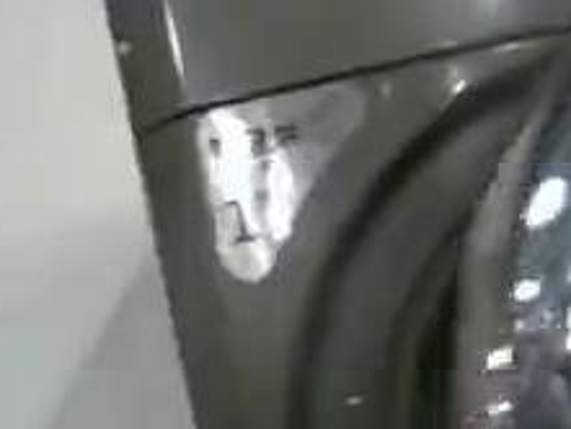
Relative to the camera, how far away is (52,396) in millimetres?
1295

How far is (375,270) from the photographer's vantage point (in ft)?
1.932

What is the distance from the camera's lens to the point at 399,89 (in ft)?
1.951

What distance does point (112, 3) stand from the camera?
0.649m

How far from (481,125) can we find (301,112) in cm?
12.7

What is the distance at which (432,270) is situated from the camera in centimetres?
58.0

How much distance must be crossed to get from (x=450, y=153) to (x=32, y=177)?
915 millimetres

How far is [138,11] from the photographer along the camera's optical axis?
0.632 m

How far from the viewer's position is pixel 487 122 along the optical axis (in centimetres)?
59.8

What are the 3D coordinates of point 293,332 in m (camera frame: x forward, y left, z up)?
(0.590, -0.006, -0.082)

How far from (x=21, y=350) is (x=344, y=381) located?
0.852 meters

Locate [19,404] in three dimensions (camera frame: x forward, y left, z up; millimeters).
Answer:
(1289, 399, -288)

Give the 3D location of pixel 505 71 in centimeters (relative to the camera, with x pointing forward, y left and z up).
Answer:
(61.1, -15.8, 10.2)

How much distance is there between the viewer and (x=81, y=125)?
137.4cm

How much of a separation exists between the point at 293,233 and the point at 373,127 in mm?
92

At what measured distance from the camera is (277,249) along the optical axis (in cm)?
59.7
